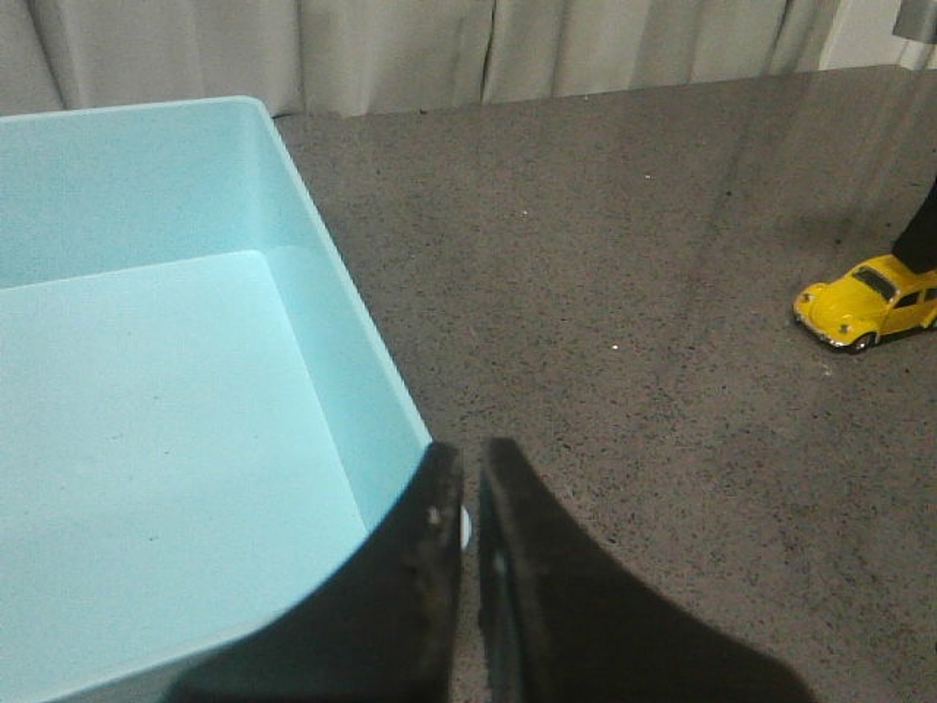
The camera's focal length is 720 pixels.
the beetle at [870, 300] lateral position vs fingertips	right 249 millimetres
the box at [338, 315] lateral position vs fingertips	left 51 millimetres
the box at [338, 315] distance along gripper axis	185 millimetres
approach-axis distance from the fingertips to the beetle at [870, 300]	319 millimetres
